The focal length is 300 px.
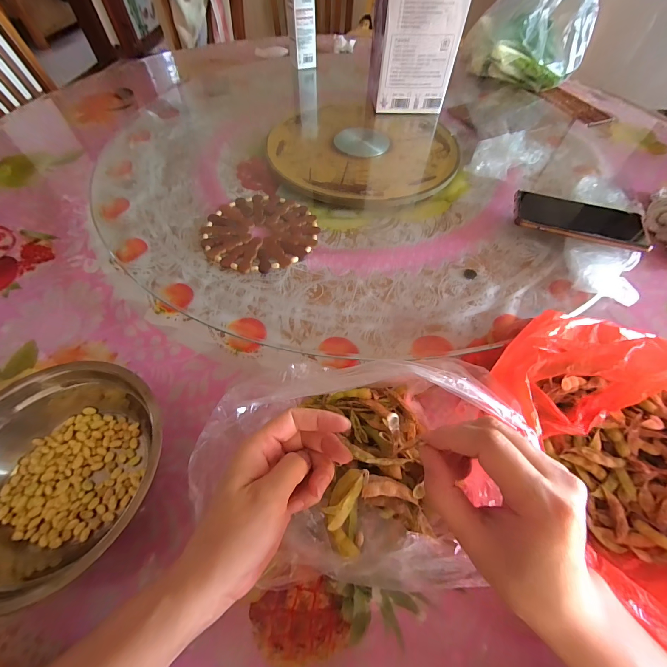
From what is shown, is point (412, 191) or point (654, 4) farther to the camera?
point (654, 4)

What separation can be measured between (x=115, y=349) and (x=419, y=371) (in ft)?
1.075

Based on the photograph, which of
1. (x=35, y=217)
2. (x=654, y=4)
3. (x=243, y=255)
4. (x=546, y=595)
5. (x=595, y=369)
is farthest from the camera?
(x=654, y=4)

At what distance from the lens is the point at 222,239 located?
415 millimetres

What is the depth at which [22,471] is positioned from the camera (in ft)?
0.867

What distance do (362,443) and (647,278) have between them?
0.451 metres

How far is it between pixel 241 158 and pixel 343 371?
18.72 inches

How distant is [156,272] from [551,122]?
0.792 metres

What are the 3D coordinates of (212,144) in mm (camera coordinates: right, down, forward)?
(-220, -344, 553)

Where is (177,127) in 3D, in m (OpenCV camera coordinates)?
(-0.300, -0.395, 0.583)

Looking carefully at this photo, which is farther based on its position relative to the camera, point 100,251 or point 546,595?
point 100,251

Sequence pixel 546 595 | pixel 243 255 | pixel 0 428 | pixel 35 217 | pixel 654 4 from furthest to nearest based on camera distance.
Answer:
pixel 654 4, pixel 35 217, pixel 243 255, pixel 0 428, pixel 546 595

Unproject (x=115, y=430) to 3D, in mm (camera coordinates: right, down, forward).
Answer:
(-207, 92, 288)

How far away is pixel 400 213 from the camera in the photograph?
0.444 m

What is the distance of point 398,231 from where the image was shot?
43.1cm

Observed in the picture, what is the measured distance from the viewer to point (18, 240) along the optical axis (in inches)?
16.68

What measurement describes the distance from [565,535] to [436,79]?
0.677m

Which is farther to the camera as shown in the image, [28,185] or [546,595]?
[28,185]

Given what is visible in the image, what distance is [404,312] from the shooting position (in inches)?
14.53

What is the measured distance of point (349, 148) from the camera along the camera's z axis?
51.2 centimetres

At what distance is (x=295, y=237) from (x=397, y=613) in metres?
0.406

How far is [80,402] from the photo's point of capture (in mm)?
291

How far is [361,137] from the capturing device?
534 mm
